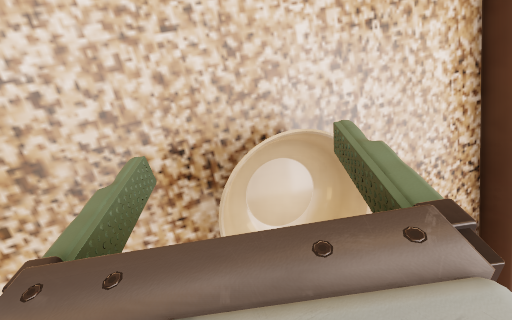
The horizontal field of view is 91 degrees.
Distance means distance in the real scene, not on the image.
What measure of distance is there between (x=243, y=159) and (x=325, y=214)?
3.91 inches

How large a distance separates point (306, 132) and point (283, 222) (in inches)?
3.45

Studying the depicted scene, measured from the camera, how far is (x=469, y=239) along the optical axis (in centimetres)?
6.8

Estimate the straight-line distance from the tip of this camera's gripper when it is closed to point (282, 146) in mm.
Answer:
49

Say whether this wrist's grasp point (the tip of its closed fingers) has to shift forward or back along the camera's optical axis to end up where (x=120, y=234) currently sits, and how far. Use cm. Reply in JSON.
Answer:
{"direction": "back", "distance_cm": 3.9}

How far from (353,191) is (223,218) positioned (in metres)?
0.101

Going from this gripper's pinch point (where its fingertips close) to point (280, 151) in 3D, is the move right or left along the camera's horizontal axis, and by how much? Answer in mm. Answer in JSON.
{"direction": "right", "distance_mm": 28}

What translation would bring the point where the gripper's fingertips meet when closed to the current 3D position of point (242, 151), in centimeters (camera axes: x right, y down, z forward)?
(-0.1, -0.3, 4.5)

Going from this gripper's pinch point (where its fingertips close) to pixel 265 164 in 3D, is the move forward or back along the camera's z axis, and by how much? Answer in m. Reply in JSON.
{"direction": "forward", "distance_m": 0.045}

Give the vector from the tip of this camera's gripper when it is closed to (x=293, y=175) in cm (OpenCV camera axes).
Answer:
(4.0, 1.7, 5.3)

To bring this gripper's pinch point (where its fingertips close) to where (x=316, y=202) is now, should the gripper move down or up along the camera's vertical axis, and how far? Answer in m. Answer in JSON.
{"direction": "down", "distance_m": 0.040}

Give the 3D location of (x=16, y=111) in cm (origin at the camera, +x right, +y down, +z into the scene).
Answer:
(-14.7, -3.0, 15.5)

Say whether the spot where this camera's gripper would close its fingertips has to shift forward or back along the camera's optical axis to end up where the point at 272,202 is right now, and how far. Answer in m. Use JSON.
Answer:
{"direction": "forward", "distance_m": 0.053}

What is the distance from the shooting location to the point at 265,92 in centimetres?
19.3

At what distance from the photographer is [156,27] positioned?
166mm

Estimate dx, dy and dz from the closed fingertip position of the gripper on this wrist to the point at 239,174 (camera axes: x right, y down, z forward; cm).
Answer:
(-0.3, 1.5, 3.3)

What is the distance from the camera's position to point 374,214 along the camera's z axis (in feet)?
0.210

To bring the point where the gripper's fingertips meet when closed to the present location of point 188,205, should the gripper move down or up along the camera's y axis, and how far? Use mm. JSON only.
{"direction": "down", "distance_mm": 39}

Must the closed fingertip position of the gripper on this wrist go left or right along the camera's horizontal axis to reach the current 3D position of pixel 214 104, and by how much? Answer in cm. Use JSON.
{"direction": "left", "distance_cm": 2.1}

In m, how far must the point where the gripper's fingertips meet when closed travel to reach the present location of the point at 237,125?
0.046
